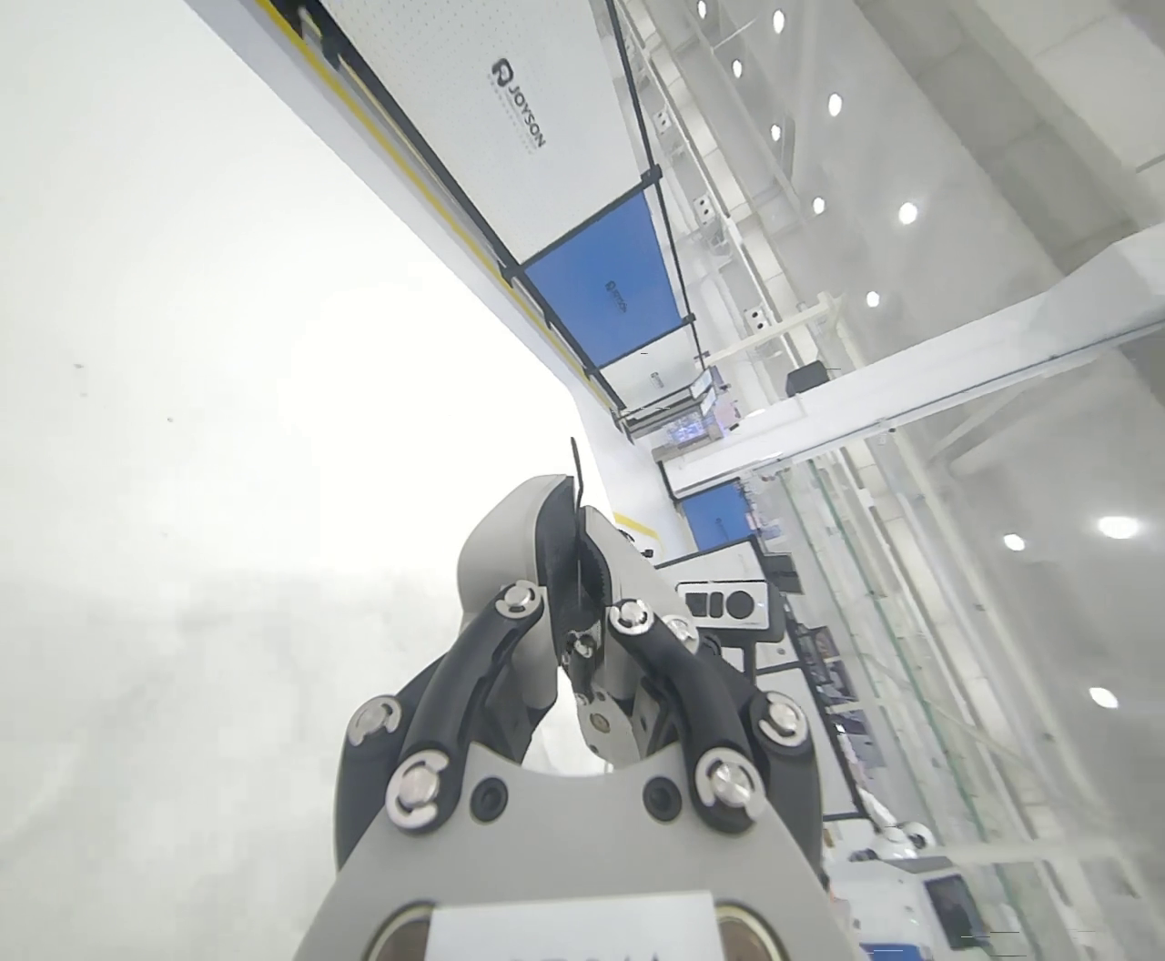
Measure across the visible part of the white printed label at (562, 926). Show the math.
Real span ≈ 3.4 cm
Opposite edges: (430, 926), (716, 926)
Apparent span = 716 - 430 = 286 px
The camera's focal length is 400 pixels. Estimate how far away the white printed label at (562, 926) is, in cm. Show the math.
Depth = focal length × real span / apparent span = 400 × 3.4 / 286 = 4.8 cm
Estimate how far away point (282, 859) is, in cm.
15.2
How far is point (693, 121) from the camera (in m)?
4.148
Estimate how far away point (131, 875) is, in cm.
11.9
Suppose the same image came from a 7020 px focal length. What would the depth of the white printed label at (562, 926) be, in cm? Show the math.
Depth = focal length × real span / apparent span = 7020 × 3.4 / 286 = 83.5 cm
